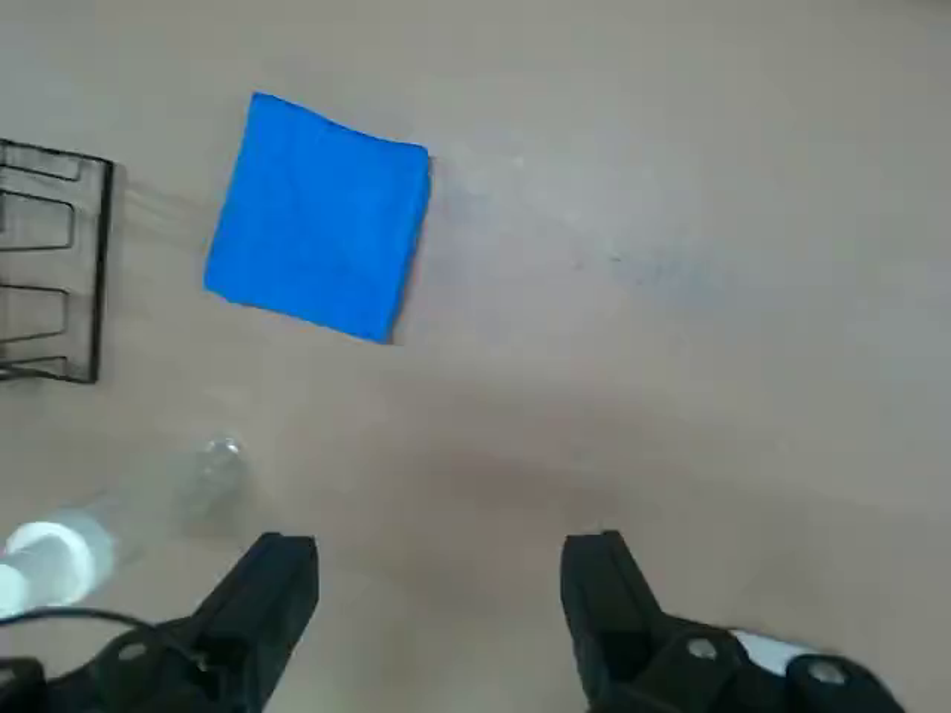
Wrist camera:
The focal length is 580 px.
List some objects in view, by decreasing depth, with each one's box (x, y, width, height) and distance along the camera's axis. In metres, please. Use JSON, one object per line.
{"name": "black wire rack", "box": [0, 138, 114, 245], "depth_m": 0.574}
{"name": "blue folded cloth", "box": [205, 94, 224, 248], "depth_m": 0.528}
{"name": "clear plastic bottle", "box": [0, 438, 248, 178], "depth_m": 0.379}

